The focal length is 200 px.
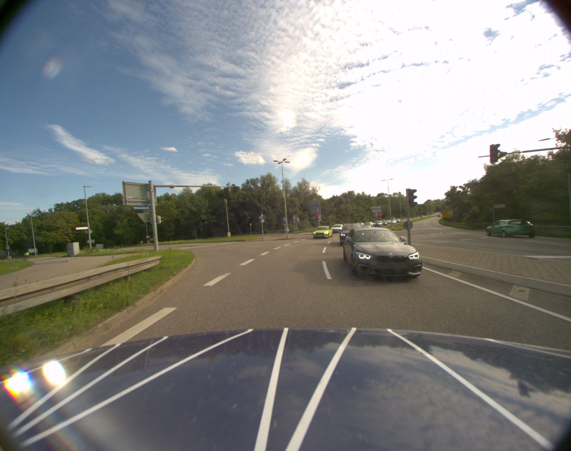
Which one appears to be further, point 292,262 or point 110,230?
point 110,230

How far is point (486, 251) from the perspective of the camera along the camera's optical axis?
10.2 m

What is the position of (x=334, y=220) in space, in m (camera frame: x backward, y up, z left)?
(-63.72, 2.31, -15.17)

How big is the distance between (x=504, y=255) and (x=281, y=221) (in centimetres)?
5152

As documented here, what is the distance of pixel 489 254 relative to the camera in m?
9.52

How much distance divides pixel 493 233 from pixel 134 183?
2990 cm

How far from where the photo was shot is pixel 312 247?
1557 cm

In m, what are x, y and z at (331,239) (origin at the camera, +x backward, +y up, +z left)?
(-22.23, -1.32, -5.02)

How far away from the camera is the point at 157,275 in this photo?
20.1 ft

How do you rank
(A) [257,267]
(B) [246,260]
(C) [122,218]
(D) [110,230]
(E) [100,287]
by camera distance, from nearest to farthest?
(E) [100,287] < (A) [257,267] < (B) [246,260] < (C) [122,218] < (D) [110,230]

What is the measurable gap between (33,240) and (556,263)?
12300cm

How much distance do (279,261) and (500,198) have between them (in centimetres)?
3709

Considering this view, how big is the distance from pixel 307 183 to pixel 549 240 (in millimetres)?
59658

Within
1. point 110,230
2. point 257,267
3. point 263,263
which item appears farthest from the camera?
point 110,230

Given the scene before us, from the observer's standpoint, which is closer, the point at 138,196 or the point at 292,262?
the point at 292,262

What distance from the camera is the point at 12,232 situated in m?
60.1

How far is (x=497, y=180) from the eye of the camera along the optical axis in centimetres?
2914

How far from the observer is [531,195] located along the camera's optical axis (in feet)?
72.0

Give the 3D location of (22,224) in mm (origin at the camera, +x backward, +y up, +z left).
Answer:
(-72477, 1318, 95459)

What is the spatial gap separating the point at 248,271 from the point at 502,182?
38.5 m

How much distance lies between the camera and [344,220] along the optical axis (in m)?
70.0

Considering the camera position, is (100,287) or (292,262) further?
(292,262)

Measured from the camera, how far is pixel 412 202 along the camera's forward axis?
11714 mm
